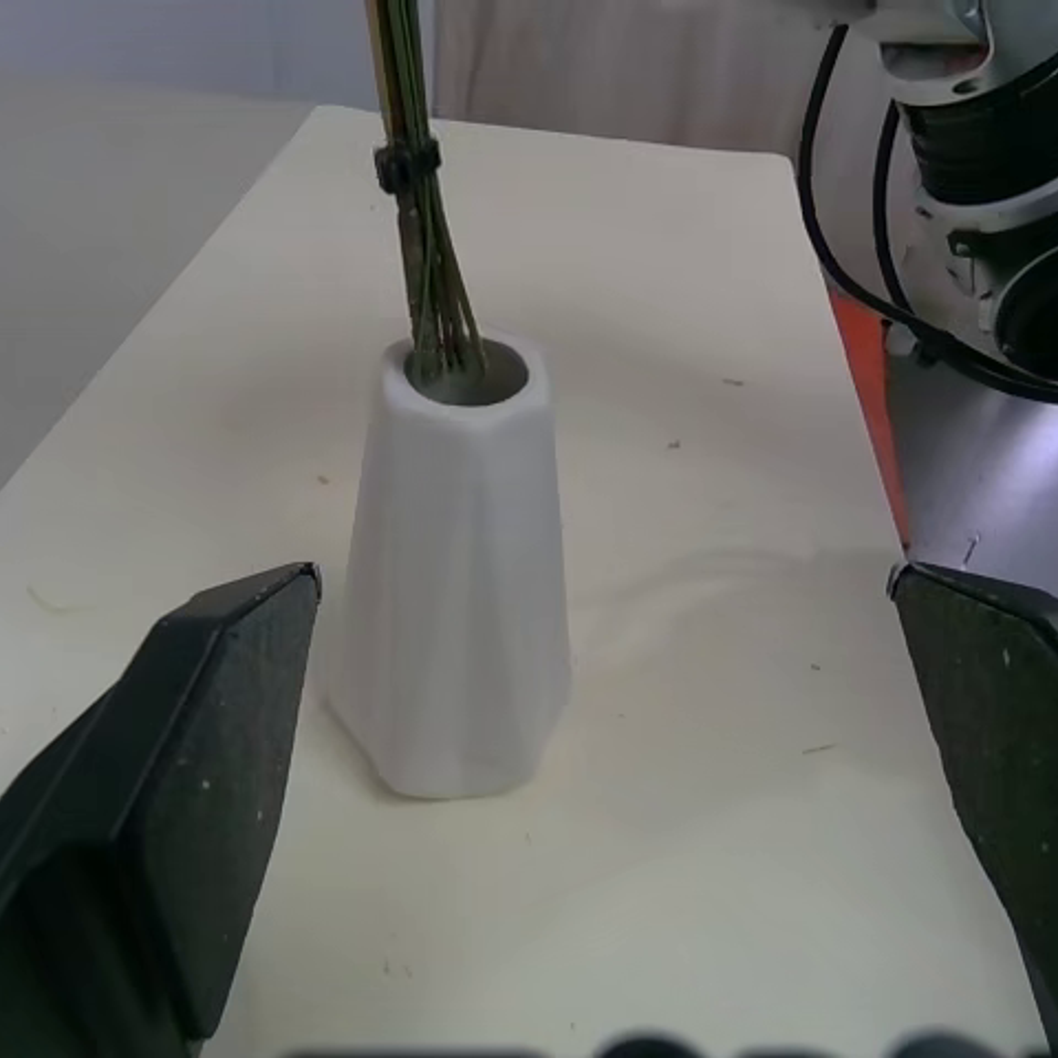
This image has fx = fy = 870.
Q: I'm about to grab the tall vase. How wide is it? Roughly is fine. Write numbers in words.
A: six centimetres
